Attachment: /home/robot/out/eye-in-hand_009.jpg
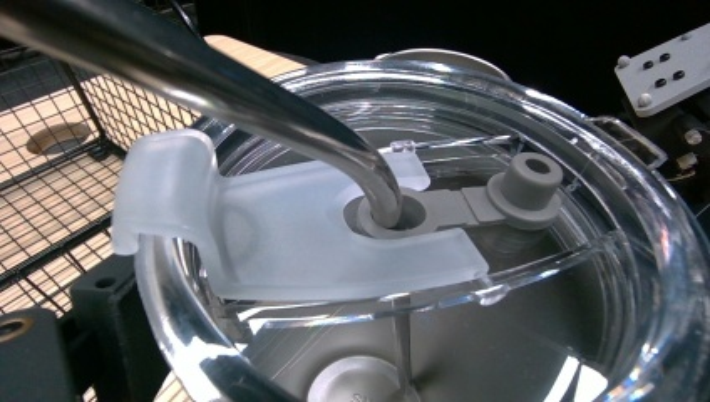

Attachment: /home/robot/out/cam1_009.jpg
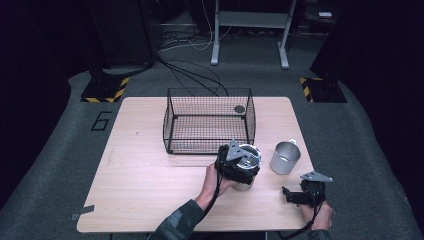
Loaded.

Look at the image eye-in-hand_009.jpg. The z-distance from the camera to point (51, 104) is 364 millimetres.
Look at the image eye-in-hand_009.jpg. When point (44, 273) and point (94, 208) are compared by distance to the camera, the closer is point (44, 273).
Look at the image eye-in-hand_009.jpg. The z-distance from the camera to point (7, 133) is 329 millimetres.
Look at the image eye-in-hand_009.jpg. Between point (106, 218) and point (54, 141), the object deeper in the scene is point (54, 141).
